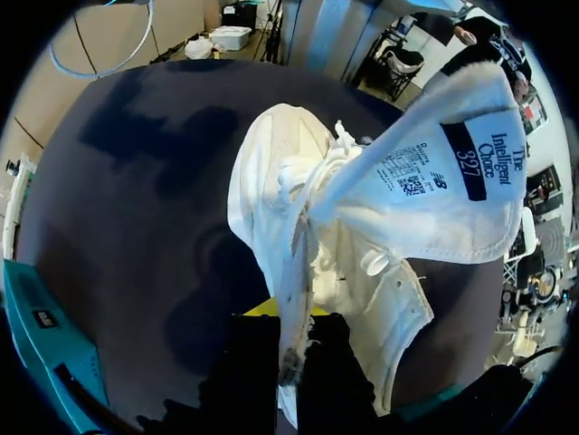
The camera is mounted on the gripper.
Is the surface at (x=189, y=293) more distant from the camera than 13 centimetres? (yes/no) Answer: Yes.
Depth reading at the surface at (x=270, y=203)? Use a full sentence. Answer: The depth at the surface at (x=270, y=203) is 10.5 centimetres.
How far away from the viewer does the surface at (x=257, y=189) sit? Use a full sentence. Answer: The surface at (x=257, y=189) appears at a camera distance of 11.9 centimetres.
